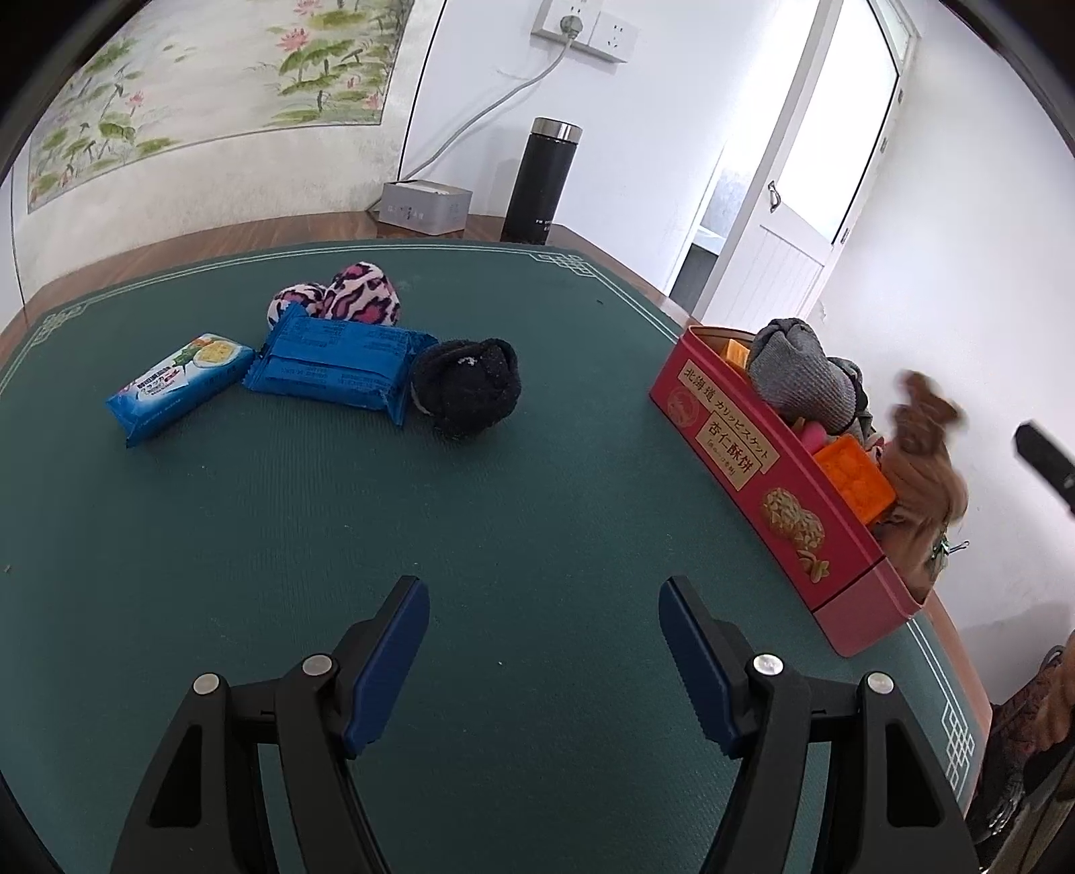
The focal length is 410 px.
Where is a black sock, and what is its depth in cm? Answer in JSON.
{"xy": [467, 387], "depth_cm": 19.3}
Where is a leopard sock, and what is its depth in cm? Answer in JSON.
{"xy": [350, 296], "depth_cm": 21.3}
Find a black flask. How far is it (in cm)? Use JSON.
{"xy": [541, 182], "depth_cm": 47.2}
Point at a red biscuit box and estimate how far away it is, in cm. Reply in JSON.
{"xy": [773, 471], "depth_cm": 22.1}
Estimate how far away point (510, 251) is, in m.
0.47
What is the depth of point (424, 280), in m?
0.35
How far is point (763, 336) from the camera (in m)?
0.23
